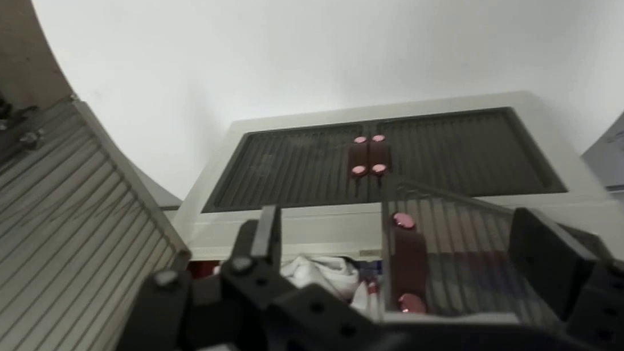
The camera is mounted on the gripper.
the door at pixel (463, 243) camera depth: 39.0 cm
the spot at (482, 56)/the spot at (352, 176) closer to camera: the spot at (352, 176)
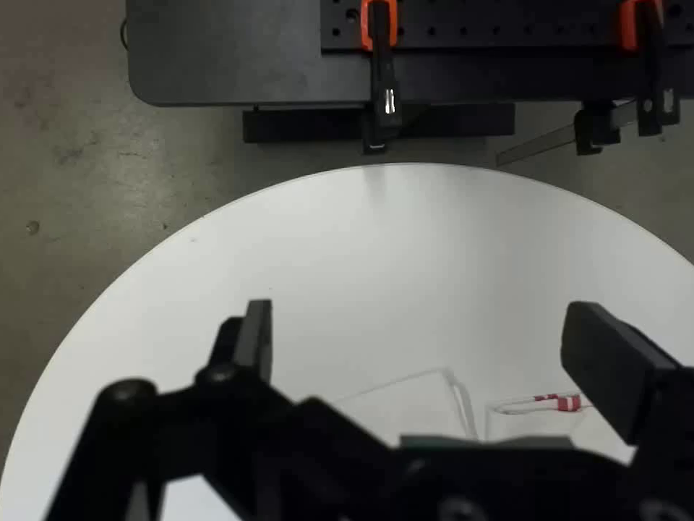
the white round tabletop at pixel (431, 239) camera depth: 56.1 cm
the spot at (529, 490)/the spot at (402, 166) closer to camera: the spot at (529, 490)
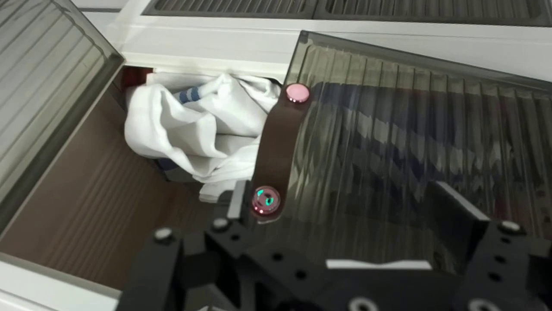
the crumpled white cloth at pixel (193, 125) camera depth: 32.2 cm
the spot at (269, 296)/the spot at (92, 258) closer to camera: the spot at (269, 296)
